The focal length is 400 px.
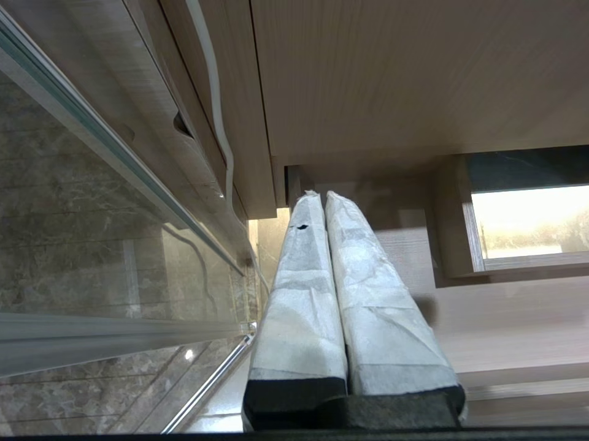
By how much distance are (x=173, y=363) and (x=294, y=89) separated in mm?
425

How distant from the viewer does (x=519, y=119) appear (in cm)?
29.4

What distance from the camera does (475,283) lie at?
460 mm

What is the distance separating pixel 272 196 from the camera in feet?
1.342

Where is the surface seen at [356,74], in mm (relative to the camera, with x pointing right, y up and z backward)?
(33, 80, -221)

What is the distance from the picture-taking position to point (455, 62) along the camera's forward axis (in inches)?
8.57

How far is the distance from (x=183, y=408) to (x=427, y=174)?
1.350ft

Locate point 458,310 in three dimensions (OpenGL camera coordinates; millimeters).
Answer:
(182, -101, -447)

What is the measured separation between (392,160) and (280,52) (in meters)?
0.187

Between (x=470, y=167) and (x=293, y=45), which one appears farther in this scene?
(x=470, y=167)

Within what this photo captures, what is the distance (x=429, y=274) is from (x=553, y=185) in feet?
0.512

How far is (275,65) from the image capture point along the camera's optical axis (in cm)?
21.0

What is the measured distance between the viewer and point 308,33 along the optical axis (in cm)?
19.2

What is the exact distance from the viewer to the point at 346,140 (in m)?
0.301

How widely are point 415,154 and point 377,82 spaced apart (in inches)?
5.24

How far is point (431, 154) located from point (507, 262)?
12.9 centimetres

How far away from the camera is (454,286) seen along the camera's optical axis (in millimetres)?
448

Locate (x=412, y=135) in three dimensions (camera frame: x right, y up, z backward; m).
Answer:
(0.089, 0.064, -0.306)

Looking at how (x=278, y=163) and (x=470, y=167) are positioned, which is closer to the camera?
(x=278, y=163)

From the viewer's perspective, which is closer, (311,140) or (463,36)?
(463,36)

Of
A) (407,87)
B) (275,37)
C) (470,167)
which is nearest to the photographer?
(275,37)

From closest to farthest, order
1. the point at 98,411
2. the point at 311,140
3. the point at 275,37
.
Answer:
1. the point at 275,37
2. the point at 311,140
3. the point at 98,411

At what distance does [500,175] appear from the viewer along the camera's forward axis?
0.415m
